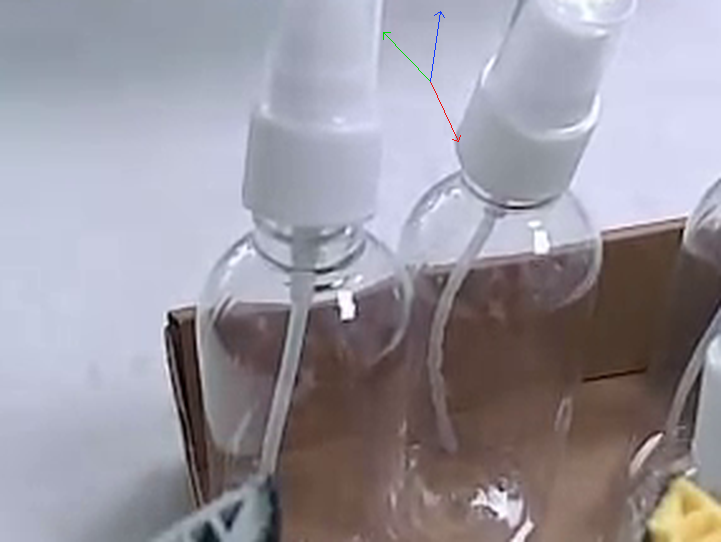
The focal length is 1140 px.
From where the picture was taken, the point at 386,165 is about 40.8 cm away.
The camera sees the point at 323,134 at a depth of 18.5 cm.
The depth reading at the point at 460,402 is 25.3 cm.
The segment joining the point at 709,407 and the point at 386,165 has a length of 26.4 cm.
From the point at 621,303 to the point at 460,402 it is 8.5 cm.
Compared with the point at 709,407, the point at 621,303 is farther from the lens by 16.6 cm.
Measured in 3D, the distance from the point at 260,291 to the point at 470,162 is 4.5 cm.
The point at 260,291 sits 20.4 cm from the camera.
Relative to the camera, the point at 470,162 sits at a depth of 21.0 cm.
